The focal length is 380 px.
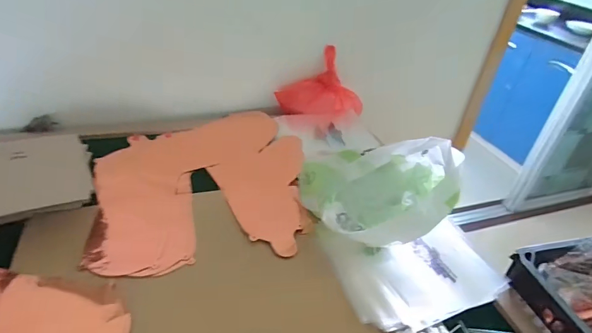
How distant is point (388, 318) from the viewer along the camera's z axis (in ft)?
1.767

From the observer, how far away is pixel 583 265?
0.636 metres

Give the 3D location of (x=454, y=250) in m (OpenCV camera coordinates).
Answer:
(0.280, 0.149, 0.668)

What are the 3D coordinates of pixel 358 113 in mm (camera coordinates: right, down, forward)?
(161, -137, 967)

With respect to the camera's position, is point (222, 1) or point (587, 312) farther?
point (222, 1)

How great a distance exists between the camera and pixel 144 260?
0.585 m

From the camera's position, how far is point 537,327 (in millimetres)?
575

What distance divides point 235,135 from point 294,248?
1.216 ft

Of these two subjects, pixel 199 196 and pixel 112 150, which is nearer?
pixel 199 196

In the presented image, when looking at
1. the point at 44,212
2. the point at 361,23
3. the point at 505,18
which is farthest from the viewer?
the point at 505,18

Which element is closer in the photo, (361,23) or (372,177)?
(372,177)

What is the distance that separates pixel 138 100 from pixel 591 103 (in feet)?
6.493

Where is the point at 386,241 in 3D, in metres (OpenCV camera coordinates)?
(0.149, 0.124, 0.620)

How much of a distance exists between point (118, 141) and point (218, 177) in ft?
0.817

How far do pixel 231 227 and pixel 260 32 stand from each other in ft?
1.724

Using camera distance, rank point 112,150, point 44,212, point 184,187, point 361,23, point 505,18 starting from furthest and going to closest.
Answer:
point 505,18 > point 361,23 > point 112,150 > point 184,187 > point 44,212

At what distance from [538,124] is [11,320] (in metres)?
2.717

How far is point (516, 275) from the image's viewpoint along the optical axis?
0.626m

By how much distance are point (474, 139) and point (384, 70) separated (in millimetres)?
1734

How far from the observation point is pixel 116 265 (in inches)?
22.56

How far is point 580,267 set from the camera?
2.099 ft

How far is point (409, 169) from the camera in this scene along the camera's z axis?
2.536 ft

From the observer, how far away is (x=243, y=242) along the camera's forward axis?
63.3 cm
